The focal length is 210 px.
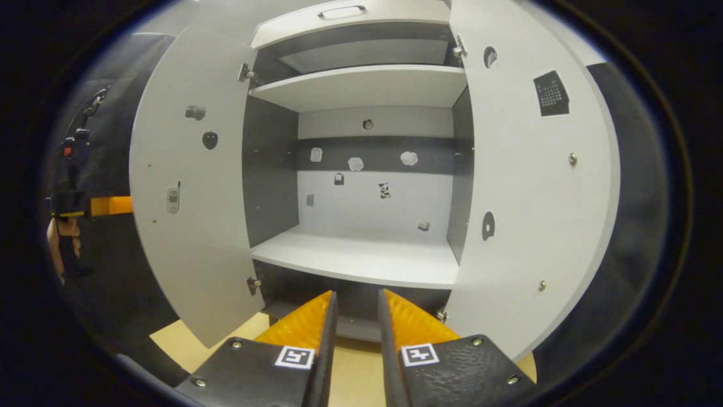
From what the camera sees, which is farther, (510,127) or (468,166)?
(468,166)

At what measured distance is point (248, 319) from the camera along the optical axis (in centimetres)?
39.2

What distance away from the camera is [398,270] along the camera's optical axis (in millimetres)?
393

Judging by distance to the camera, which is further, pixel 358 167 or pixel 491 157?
pixel 358 167

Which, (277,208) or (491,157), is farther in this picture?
(277,208)

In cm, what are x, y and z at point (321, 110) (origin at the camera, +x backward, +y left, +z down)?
(-57.0, 12.2, -32.3)

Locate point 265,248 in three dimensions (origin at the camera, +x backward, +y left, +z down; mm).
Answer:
(-463, 238, 125)

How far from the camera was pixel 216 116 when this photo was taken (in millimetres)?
292

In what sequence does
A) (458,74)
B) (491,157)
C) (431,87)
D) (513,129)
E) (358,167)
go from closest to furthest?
1. (513,129)
2. (491,157)
3. (458,74)
4. (431,87)
5. (358,167)

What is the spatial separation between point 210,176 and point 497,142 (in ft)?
1.51

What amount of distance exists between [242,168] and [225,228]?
0.15 metres

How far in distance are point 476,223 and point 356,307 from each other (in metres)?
0.44

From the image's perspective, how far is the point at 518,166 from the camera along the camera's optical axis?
0.521ft

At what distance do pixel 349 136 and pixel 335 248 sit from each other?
1.166 feet

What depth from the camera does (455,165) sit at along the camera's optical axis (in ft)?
1.63

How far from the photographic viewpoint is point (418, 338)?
79 mm

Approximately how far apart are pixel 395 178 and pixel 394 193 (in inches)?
1.81

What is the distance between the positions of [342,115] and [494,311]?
621 millimetres

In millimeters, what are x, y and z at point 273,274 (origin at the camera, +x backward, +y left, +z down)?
(-505, 242, 221)

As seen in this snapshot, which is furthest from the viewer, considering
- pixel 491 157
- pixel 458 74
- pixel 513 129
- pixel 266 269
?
pixel 266 269

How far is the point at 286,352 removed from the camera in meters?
0.06

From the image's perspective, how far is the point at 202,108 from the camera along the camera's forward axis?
0.25 m

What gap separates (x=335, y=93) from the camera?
0.43 meters
